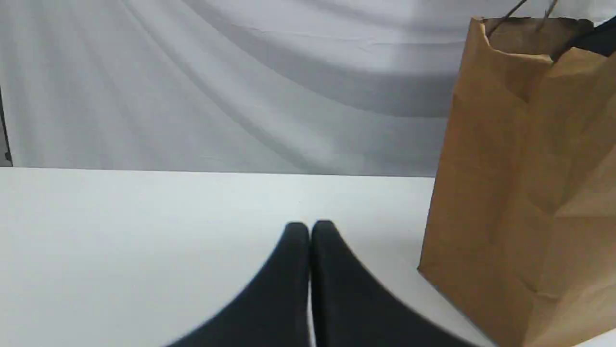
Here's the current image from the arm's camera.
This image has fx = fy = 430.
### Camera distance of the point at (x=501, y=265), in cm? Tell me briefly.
35.5 centimetres from the camera.

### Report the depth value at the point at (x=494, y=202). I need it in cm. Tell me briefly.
Roughly 35.3 centimetres from the viewpoint.

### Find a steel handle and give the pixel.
I can't spot any steel handle.

